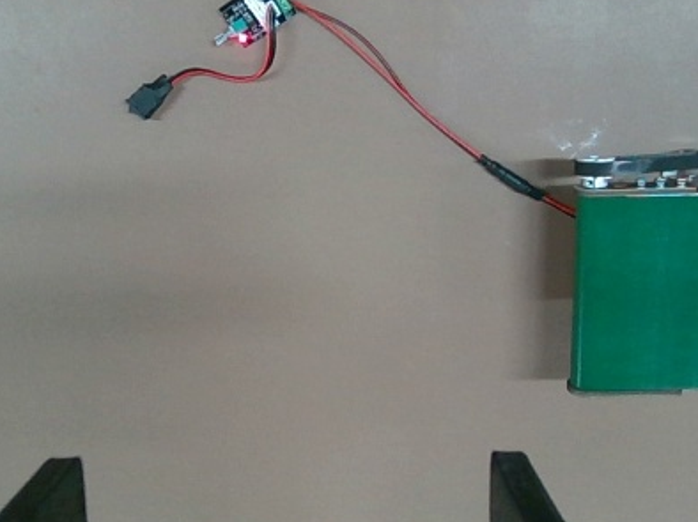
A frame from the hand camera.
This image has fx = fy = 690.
### How much further along its pointing direction must the tool tip go to reach the level of the small circuit board near x=248, y=9?
372 mm or so.

### What is the lateral distance, with direction, from the gripper tips to the small circuit board near x=248, y=9?
Maybe 56 mm to the left.

### How much do I need to move up or down, in my own frame, to center the gripper on the small circuit board near x=248, y=9?
Target offset 183 mm up.

